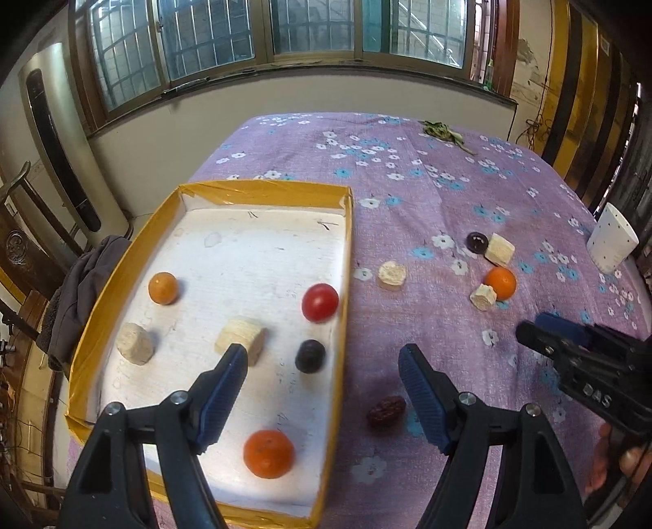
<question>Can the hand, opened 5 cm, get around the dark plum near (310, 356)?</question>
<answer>yes</answer>
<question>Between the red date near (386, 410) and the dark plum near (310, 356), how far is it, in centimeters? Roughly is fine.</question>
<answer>About 7 cm.</answer>
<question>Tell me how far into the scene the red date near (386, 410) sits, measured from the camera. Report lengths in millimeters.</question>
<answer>Around 154 mm.</answer>
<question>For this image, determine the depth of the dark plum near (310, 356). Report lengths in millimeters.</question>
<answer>Somewhere near 173 mm.</answer>
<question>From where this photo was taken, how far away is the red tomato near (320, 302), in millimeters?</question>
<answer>The red tomato near (320, 302) sits about 194 mm away.</answer>
